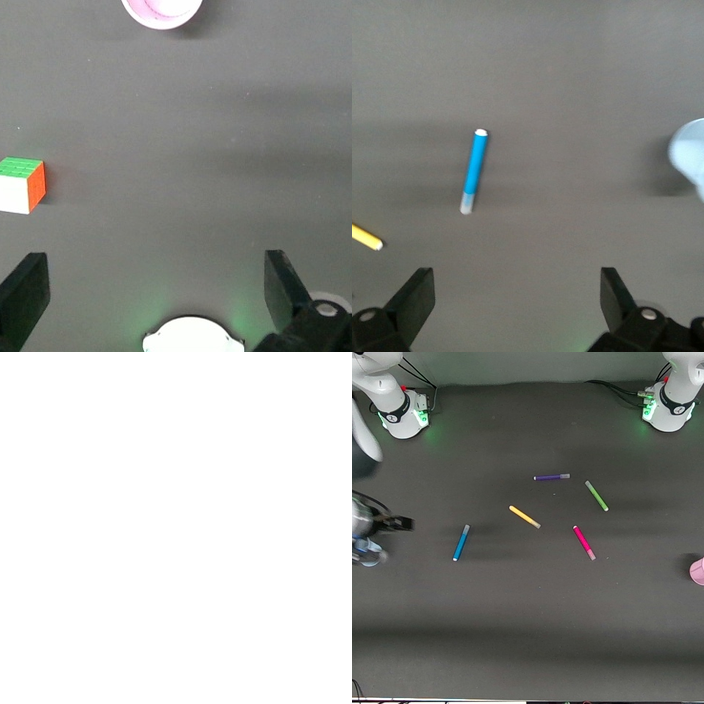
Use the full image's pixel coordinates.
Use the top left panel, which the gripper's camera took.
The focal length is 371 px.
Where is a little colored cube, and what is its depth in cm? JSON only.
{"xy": [15, 185], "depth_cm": 53.7}
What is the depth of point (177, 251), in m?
0.616
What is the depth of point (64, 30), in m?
0.499
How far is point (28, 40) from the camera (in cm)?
50.7
